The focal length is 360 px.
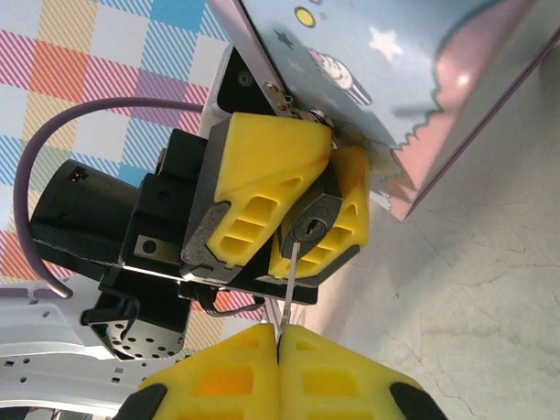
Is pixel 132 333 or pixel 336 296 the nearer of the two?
pixel 132 333

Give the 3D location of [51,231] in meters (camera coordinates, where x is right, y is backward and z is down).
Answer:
(-0.129, -0.200, 0.012)

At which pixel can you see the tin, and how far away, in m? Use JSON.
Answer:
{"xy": [414, 70], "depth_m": 0.063}

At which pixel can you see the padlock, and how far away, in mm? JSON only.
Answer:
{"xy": [306, 229], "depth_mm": 123}

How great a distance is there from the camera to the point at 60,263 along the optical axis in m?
0.227

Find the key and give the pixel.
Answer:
(291, 278)

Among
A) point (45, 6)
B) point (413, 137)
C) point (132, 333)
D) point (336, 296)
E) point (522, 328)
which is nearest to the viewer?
point (413, 137)

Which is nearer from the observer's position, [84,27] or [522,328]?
[522,328]

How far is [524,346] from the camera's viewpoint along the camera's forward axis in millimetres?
171

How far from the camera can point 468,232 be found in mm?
224

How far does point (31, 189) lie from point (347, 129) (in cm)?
71.5

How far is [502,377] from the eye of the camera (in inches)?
7.04

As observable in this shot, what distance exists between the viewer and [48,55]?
2.000ft

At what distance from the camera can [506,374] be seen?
0.580ft

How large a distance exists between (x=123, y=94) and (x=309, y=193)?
63.3 cm

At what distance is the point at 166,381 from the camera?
65 millimetres

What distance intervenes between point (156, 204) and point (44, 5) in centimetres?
65.4

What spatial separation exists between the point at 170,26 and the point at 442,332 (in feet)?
2.115

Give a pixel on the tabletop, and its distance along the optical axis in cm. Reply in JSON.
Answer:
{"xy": [496, 289], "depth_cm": 19.4}

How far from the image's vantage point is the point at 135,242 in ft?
0.521

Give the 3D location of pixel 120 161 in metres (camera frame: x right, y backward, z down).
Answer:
(-0.297, -0.659, -0.090)
